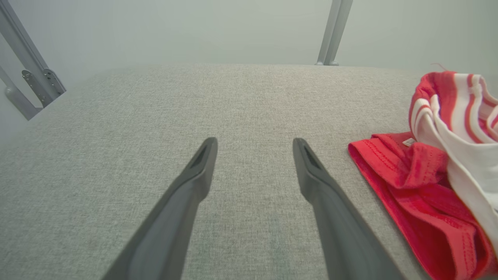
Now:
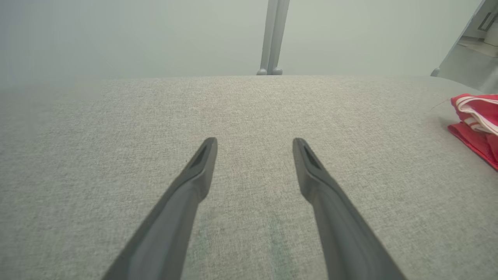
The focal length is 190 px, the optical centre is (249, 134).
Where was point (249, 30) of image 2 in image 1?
[313, 24]
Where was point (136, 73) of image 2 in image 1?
[209, 62]
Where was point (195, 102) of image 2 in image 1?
[280, 83]
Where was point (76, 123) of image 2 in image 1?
[196, 91]
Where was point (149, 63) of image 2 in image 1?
[220, 53]
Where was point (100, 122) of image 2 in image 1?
[213, 91]
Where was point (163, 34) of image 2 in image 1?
[236, 28]
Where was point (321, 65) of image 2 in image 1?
[381, 62]
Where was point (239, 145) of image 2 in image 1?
[321, 116]
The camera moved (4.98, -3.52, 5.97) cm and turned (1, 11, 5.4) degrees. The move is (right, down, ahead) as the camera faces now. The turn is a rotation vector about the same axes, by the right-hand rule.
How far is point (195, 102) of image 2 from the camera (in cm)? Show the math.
Match in image 1: (280, 83)
Lens distortion: small
Without the rotation = (280, 83) rotated by (-1, -11, -5.4) degrees = (239, 86)
Disparity in x = 239 - 195 = 44 px
Pixels from centre = 239 - 249 = -10 px
Depth = (focal length · move right - pixels from centre · move ahead) / disparity = (190 · 4.98 - (-10) · 5.97) / 44 = (946.2 - (-59.7)) / 44 = 1005.9 / 44 = 22.9 cm
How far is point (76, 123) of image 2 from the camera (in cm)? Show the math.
Match in image 1: (196, 91)
Lens distortion: too large to triangulate
Depth by eye ≈ 19.0 cm
